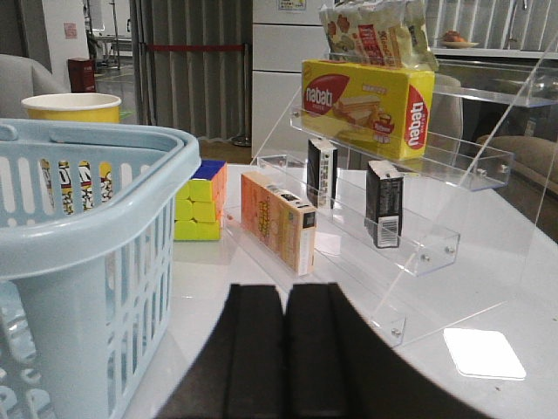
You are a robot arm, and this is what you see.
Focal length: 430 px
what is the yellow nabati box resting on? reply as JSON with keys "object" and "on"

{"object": "yellow nabati box", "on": "clear acrylic shelf"}

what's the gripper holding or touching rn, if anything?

Nothing

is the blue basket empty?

No, there are items with yellow and black packaging visible through its slots.

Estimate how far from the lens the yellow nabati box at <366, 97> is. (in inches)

18.8 inches.

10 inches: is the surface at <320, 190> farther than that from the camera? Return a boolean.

True

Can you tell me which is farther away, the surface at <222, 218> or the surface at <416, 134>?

The surface at <222, 218>.

